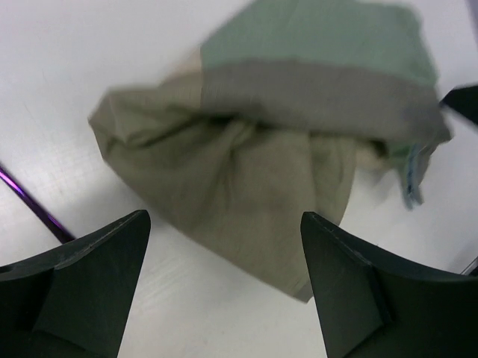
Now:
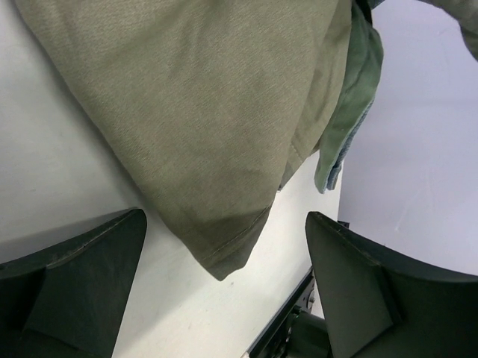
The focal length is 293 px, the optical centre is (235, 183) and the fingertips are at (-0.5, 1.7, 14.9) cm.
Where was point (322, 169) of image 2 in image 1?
[403, 191]
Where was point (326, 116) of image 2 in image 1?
[349, 176]
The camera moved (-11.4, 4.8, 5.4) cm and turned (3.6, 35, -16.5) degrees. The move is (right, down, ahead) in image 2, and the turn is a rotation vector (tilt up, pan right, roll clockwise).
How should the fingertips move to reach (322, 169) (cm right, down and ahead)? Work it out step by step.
Same point in image 1: (403, 191)
Lens distortion: small
Without the rotation = (403, 191) rotated by (-3.6, -35, 16.5) degrees = (201, 225)
Parallax in x = 201 - 322 = -121 px
Pixels from centre = 201 - 235 = -34 px
Depth = (focal length × move right - pixels from centre × move ahead) / parallax = (293 × (-11.4) - (-34) × 5.4) / (-121) = (-3340.2 - (-183.6)) / (-121) = -3156.6 / (-121) = 26.1 cm
Right of the camera = (x - centre x) × depth / focal length = (322 - 235) × 26.1 / 293 = 7.7 cm
Down from the camera = (y - centre y) × depth / focal length = (169 - 183) × 26.1 / 293 = -1.2 cm
From the fingertips = (right, down, depth) - fingertips = (7.7, -1.2, 26.1) - (-0.5, 1.7, 14.9) = (8.2, -2.9, 11.2) cm
Is that point where the fingertips would close? no
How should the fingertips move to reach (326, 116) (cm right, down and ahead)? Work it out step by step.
Same point in image 1: (349, 176)
Lens distortion: small
Without the rotation = (349, 176) rotated by (-3.6, -35, 16.5) degrees = (160, 200)
Parallax in x = 160 - 326 = -166 px
Pixels from centre = 160 - 235 = -75 px
Depth = (focal length × move right - pixels from centre × move ahead) / parallax = (293 × (-11.4) - (-75) × 5.4) / (-166) = (-3340.2 - (-405)) / (-166) = -2935.2 / (-166) = 17.7 cm
Right of the camera = (x - centre x) × depth / focal length = (326 - 235) × 17.7 / 293 = 5.5 cm
Down from the camera = (y - centre y) × depth / focal length = (116 - 183) × 17.7 / 293 = -4.0 cm
From the fingertips = (right, down, depth) - fingertips = (5.5, -4.0, 17.7) - (-0.5, 1.7, 14.9) = (6.0, -5.7, 2.8) cm
Is that point where the fingertips would close? no
